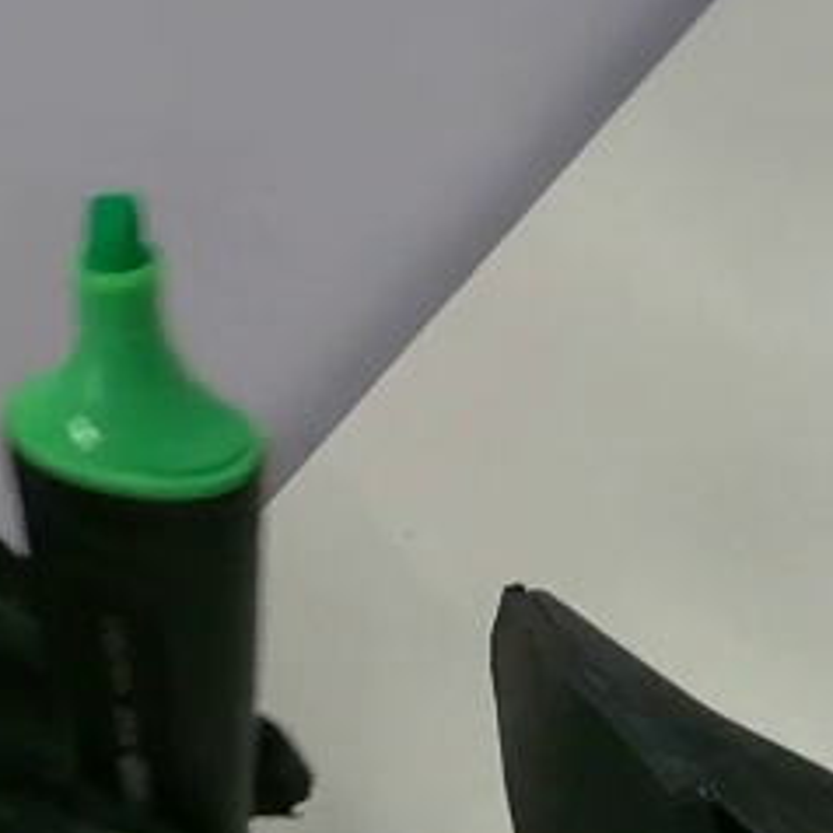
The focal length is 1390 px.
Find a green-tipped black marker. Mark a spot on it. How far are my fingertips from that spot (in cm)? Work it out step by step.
Where the fingertips would meet: at (206, 627), depth ≈ 14.9 cm
Green-tipped black marker: at (134, 463), depth ≈ 13.5 cm
Forward = object depth - fingertip depth = 13.5 - 14.9 = -1.4 cm
Right of the fingertips ≈ -0.6 cm
Down from the fingertips ≈ -1.8 cm
Straight-line distance = √(forward² + right² + down²) = √((-1.4)² + (-0.6)² + (-1.8)²) = 2.4 cm
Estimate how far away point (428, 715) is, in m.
0.534
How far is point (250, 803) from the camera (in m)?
0.178
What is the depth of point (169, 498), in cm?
13.7
